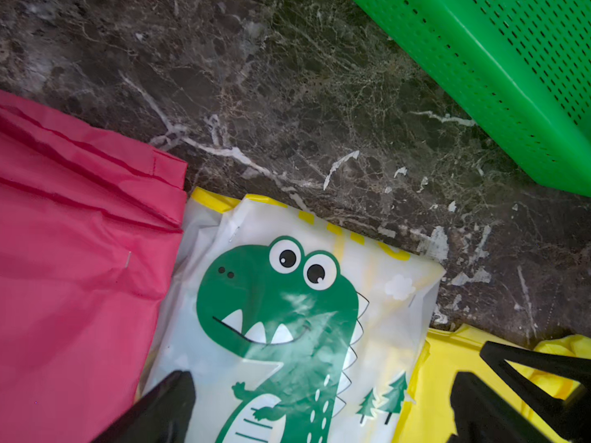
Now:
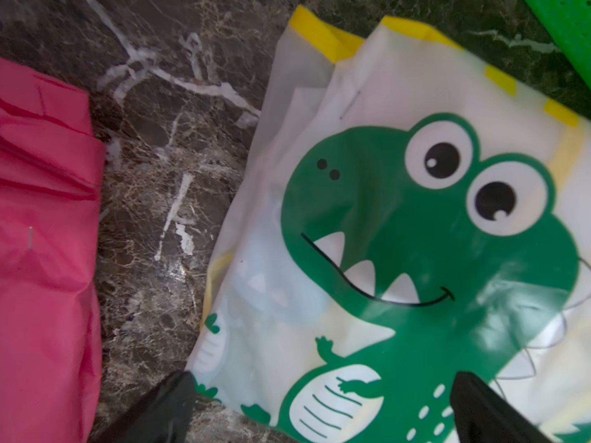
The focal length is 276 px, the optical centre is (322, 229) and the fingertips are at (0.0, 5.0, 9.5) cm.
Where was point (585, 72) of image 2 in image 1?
[496, 139]
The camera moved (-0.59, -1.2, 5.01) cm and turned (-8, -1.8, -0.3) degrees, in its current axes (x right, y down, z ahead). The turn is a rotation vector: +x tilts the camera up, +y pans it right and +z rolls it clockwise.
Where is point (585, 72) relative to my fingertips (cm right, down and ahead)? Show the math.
Same point in image 1: (496, 139)
Lens distortion: small
Corrected for the turn = (496, 139) rotated by (8, 1.8, 0.3) degrees = (520, 93)
Shift in x = 520 - 585 = -65 px
Pixels from centre = 520 - 322 = 198 px
Depth = (focal length * move right - pixels from centre * move ahead) / shift = (276 * (-0.59) - 198 * 5.01) / (-65) = (-162.84 - 991.98) / (-65) = -1154.82 / (-65) = 17.8 cm
Right of the camera ~ 17.0 cm
Down from the camera ~ -9.5 cm
Offset = (right, down, depth) - fingertips = (17.0, -9.5, 17.8) - (0.0, 5.0, 9.5) = (17.0, -14.5, 8.3) cm
Is that point where the fingertips would close? no
